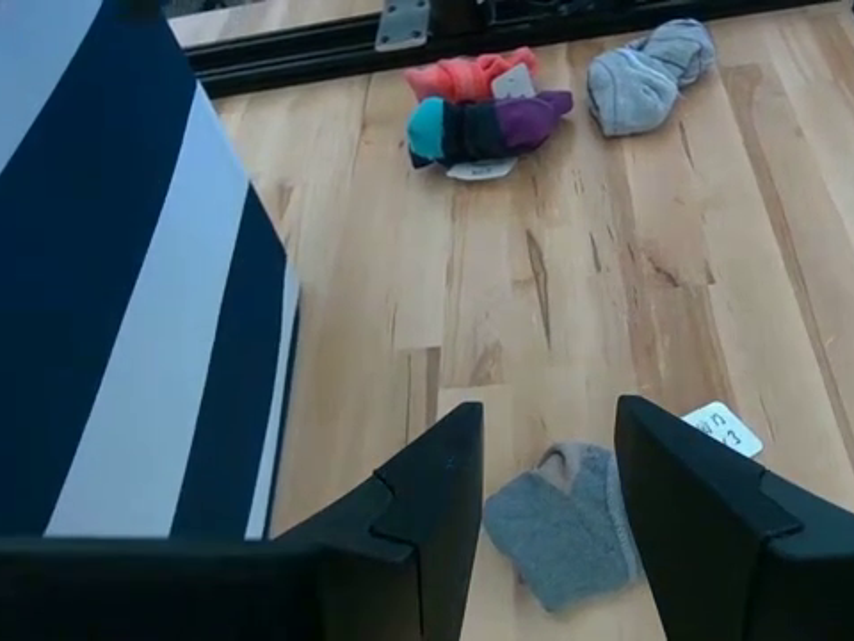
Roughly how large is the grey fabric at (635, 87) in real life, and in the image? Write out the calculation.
Actual size ≈ 11.6 cm
Endpoints: (592, 108), (714, 50)
Apparent size = √((714 − 592)² + (108 − 50)²) = 135 px
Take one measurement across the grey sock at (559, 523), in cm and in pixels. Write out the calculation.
Actual size ≈ 7.1 cm
Endpoints: (539, 466), (586, 596)
Apparent size = √((586 − 539)² + (596 − 466)²) = 138 px
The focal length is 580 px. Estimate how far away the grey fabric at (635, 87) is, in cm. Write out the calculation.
Distance = focal length × actual size / apparent size = 580 × 11.6 / 135 = 49.8 cm
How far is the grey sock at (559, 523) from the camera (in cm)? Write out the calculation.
Distance = focal length × actual size / apparent size = 580 × 7.1 / 138 = 29.8 cm
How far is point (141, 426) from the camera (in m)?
0.236
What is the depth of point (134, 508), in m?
0.227
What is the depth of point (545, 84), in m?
0.537
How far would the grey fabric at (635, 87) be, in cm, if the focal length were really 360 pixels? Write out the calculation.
Distance = focal length × actual size / apparent size = 360 × 11.6 / 135 = 30.9 cm
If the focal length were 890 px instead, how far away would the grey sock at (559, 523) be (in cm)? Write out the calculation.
Distance = focal length × actual size / apparent size = 890 × 7.1 / 138 = 45.8 cm
